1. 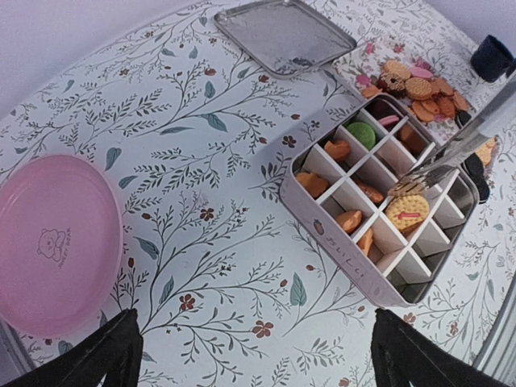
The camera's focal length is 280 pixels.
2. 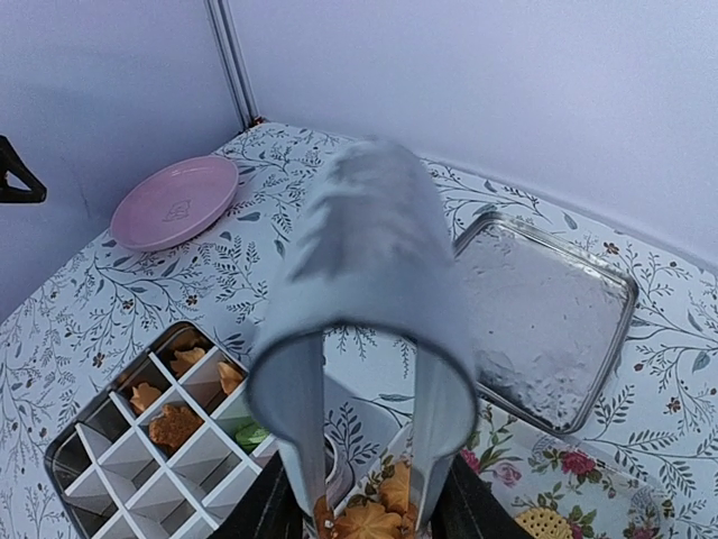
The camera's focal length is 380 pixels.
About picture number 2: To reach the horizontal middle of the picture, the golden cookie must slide left.
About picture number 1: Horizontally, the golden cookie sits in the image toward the right.
